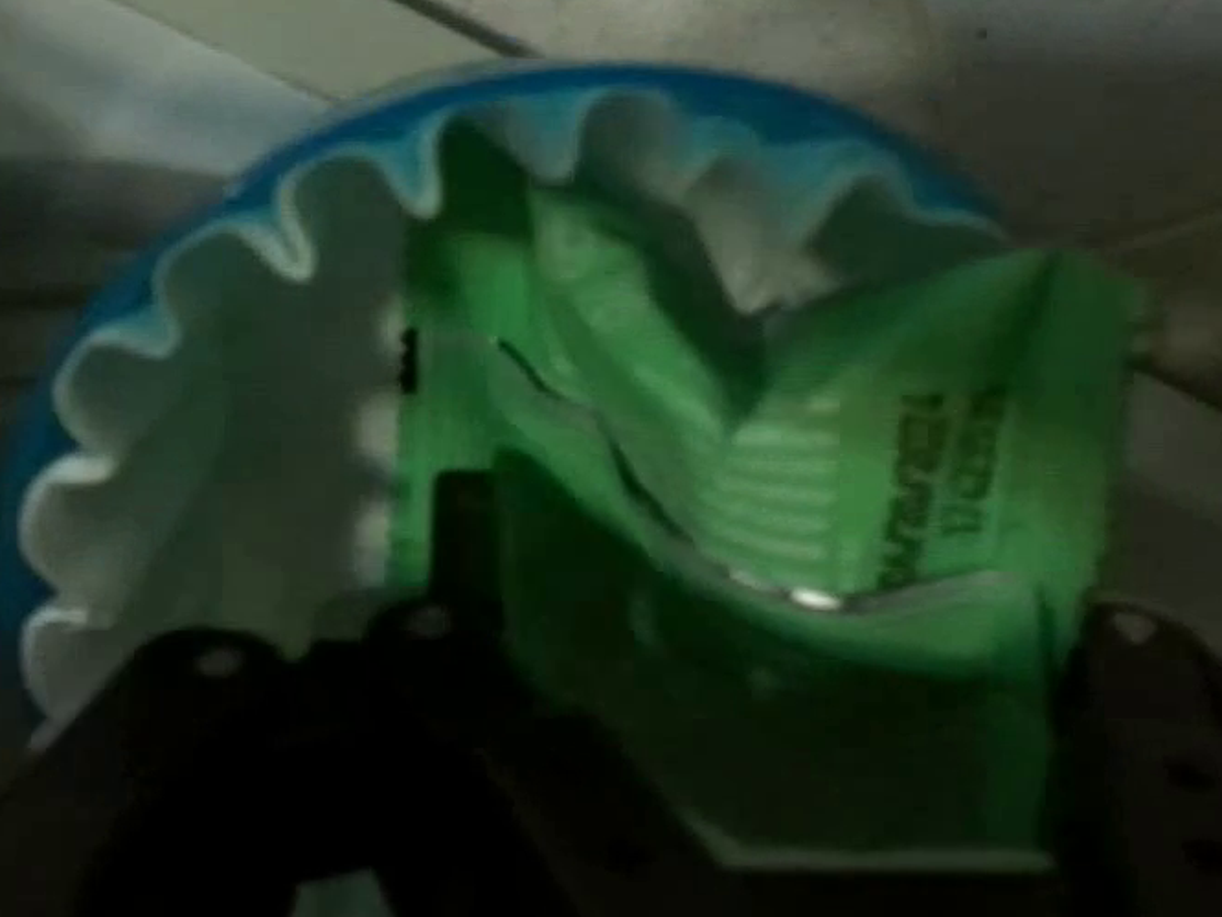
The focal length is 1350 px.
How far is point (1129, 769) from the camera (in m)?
0.096
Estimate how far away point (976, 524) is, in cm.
12.9
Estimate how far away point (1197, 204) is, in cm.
23.3
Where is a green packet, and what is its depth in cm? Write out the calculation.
Position in the image: (873, 554)
Edges: (400, 461), (1089, 584)
Span in the image = √((1089 − 400)² + (584 − 461)²) = 700 px
Real span ≈ 7.1 cm
Distance from the camera = focal length × real span / span in the image = 1350 × 7.1 / 700 = 13.7 cm
